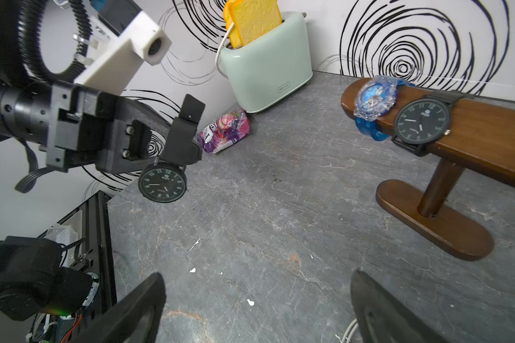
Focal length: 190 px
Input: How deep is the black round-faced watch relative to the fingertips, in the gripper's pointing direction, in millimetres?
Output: around 91 millimeters
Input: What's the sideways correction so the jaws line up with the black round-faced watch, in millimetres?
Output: left 91 millimeters
